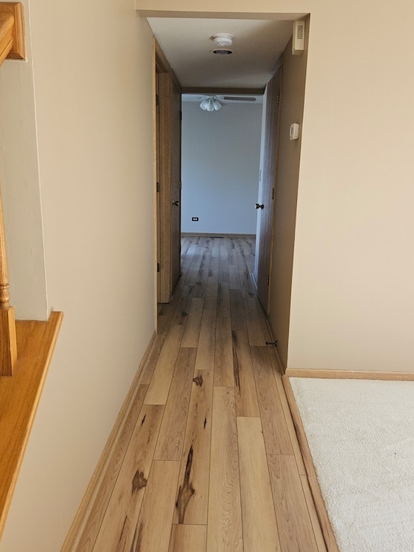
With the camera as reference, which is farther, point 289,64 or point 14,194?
point 289,64

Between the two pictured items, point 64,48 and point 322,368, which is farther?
point 322,368

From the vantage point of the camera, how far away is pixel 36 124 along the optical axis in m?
1.10

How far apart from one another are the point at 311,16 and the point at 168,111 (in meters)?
1.80

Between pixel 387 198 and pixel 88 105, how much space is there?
5.88 feet

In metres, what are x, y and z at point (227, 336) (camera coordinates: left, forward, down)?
(-0.17, 3.35, 0.49)

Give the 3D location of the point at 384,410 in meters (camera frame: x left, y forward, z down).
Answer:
(-1.02, 2.37, 0.77)

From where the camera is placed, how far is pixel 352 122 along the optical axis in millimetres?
2344

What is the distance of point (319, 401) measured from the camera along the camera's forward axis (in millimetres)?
2452

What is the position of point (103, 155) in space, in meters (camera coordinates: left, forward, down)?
(0.44, 1.74, -0.51)

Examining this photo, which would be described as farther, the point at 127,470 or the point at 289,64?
the point at 289,64

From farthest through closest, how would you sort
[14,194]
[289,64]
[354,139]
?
[289,64] > [354,139] > [14,194]

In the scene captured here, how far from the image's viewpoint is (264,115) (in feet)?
14.4

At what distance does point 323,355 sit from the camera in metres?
2.73

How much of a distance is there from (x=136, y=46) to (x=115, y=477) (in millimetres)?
2219

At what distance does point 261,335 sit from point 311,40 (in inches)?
84.6

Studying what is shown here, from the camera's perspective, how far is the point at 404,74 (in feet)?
7.44

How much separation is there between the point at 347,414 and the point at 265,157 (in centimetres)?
268

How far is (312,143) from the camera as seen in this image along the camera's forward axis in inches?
94.0

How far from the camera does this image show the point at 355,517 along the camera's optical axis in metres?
1.65

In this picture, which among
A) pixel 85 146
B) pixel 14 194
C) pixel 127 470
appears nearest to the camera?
pixel 14 194

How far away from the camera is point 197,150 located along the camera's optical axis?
308 inches

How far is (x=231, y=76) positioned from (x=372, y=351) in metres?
2.93
